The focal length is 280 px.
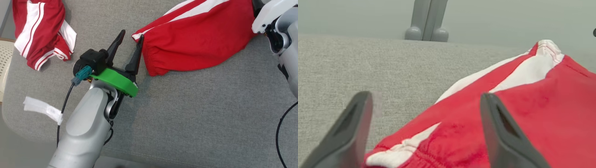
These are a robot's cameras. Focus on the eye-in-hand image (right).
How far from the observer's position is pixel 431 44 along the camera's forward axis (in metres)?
0.347

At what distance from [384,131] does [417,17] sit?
0.473 metres

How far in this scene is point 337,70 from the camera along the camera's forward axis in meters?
0.250

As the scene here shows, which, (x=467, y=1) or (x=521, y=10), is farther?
(x=521, y=10)

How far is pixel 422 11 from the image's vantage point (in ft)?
2.068

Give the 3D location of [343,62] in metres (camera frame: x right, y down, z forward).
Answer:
(-0.103, -0.022, 0.266)

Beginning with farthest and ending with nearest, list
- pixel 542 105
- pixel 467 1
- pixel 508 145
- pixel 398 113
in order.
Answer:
pixel 467 1 > pixel 542 105 > pixel 398 113 > pixel 508 145

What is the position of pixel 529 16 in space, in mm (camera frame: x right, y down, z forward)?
(207, -169, 717)

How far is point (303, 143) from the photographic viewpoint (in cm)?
17.8

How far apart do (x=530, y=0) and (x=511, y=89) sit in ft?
1.651

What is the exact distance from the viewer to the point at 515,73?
287 millimetres

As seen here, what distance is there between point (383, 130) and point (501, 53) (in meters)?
0.213

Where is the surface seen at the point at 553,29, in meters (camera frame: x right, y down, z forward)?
(0.283, -0.145, 0.764)

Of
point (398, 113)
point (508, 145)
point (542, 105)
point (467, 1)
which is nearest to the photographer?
point (508, 145)

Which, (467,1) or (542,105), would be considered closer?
(542,105)

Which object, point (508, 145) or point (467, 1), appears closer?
point (508, 145)

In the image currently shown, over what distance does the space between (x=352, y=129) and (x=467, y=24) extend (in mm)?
627

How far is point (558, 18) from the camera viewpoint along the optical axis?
29.18 inches

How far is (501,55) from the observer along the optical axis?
1.181 feet

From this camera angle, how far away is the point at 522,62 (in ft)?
1.008

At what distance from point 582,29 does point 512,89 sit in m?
0.641

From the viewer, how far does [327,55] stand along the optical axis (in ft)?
0.885

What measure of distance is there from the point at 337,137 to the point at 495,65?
24.3cm
